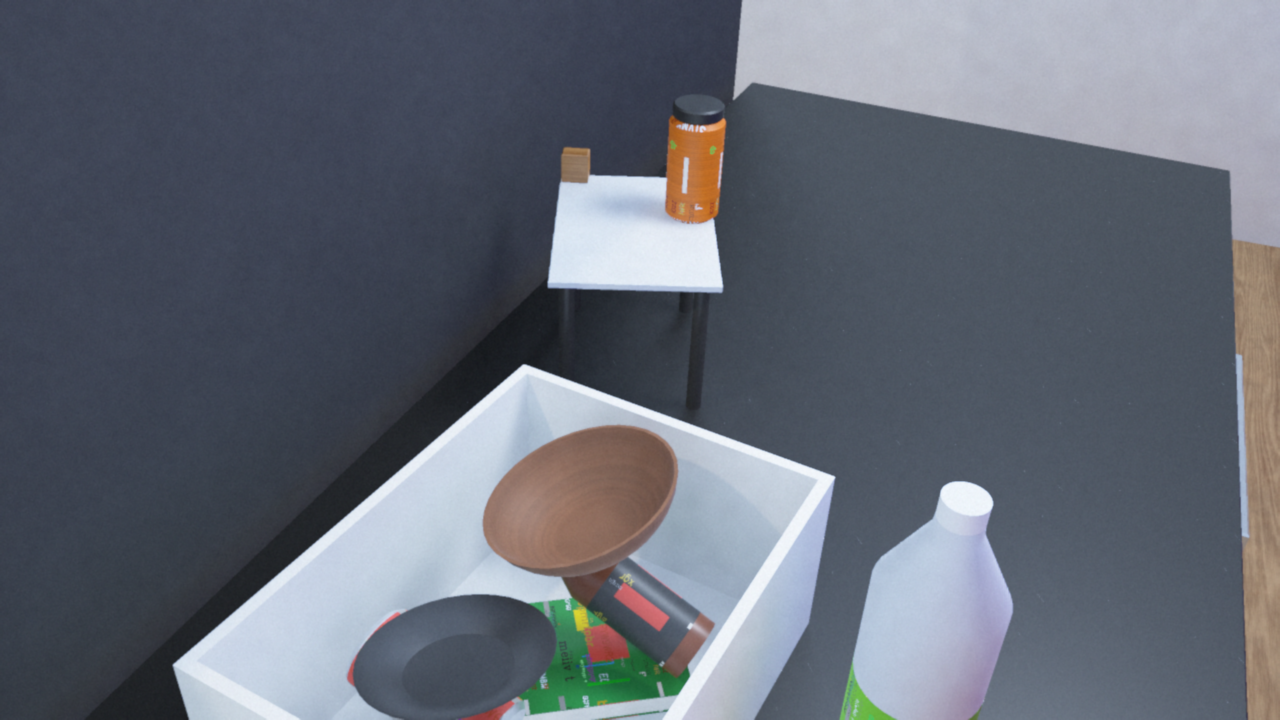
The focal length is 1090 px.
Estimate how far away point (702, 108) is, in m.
1.162
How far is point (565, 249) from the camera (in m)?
1.169
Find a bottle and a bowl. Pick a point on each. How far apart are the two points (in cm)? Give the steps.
Bottle: pixel (643, 613), depth ≈ 86.1 cm
Bowl: pixel (582, 501), depth ≈ 90.1 cm
Offset across the image ≈ 9.7 cm
Depth offset = 90.1 - 86.1 = 4.0 cm
Straight-line distance = √(offset across the image² + depth offset²) = √(9.7² + 4.0²) = 10.5 cm
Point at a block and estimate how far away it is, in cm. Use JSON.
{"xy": [575, 165], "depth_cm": 129.2}
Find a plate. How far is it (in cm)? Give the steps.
Pixel: (454, 657)
Edge pixels: (354, 683), (555, 632)
Apparent span = √((555 - 354)² + (683 - 632)²) = 207 px
True span ≈ 13.9 cm
Depth = focal length · true span / apparent span = 1090 · 13.9 / 207 = 73.2 cm
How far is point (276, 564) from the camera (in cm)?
100.7
